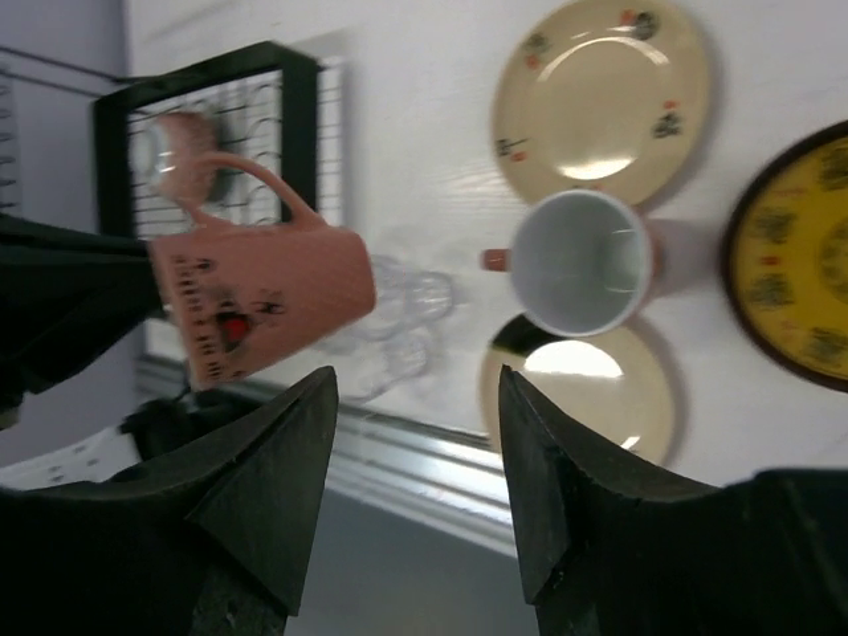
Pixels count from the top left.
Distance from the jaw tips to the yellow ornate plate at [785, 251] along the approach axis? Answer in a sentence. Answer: Projected onto the approach axis, the distance from the fingertips to the yellow ornate plate at [785, 251] comes to 14.7 cm.
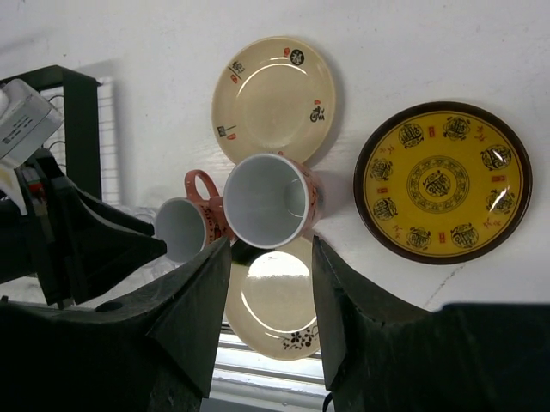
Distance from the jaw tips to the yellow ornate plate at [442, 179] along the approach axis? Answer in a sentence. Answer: Projected onto the approach axis, the distance from the fingertips to the yellow ornate plate at [442, 179] comes to 14.5 cm.
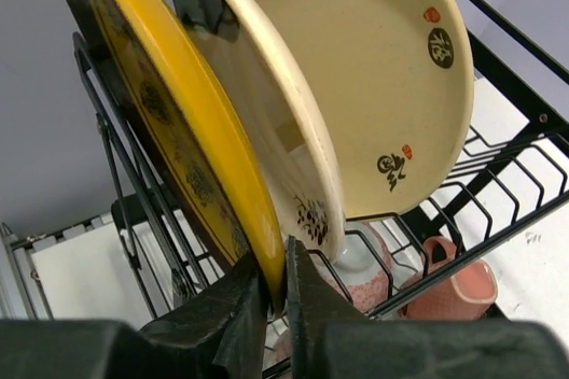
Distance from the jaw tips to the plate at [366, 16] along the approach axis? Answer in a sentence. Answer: Projected onto the approach axis, the distance from the fingertips to the plate at [366, 16] comes to 11.3 cm.
